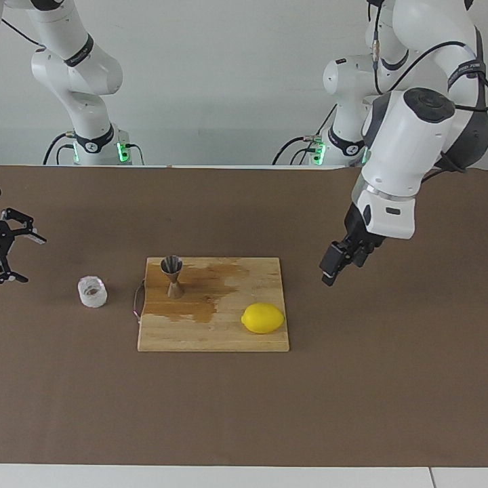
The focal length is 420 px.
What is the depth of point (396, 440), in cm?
80.6
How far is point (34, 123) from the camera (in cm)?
186.9
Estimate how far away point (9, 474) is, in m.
0.768
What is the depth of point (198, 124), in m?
1.896
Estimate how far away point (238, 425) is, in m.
0.820
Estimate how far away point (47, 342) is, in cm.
91.8
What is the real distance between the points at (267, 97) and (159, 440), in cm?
144.0
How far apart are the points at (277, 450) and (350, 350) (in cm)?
27.0
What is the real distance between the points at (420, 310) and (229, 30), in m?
1.192
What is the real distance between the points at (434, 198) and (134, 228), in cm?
84.3
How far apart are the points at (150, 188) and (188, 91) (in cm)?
74.6
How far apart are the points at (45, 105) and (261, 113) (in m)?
0.941
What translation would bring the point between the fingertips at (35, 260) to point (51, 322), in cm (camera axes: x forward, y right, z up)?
6.3, 0.9, -14.4
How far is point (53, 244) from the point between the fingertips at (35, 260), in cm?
19.7
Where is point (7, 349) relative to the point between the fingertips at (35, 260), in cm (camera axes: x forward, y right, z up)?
2.4, -7.1, -19.4
